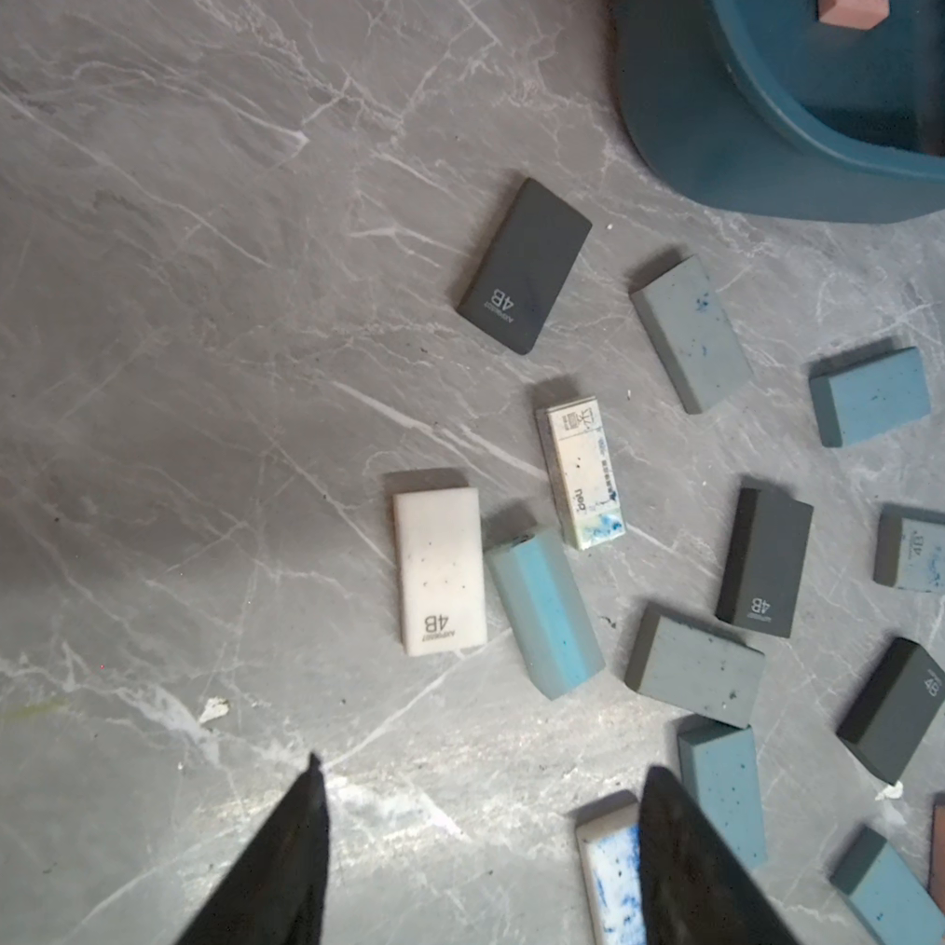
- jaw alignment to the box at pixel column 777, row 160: right by 7.7cm and up by 7.7cm
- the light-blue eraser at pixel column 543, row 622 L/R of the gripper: right
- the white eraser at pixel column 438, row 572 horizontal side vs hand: left
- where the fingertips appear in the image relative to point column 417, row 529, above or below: below
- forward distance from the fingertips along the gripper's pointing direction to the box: 12.0cm
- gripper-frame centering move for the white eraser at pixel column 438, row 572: left by 1.5cm and down by 2.4cm
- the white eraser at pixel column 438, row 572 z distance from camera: 18.1cm
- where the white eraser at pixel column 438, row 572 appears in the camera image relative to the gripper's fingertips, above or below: above
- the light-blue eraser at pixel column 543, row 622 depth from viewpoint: 18.6cm
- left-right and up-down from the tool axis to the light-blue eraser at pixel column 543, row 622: right by 1.6cm and down by 3.9cm
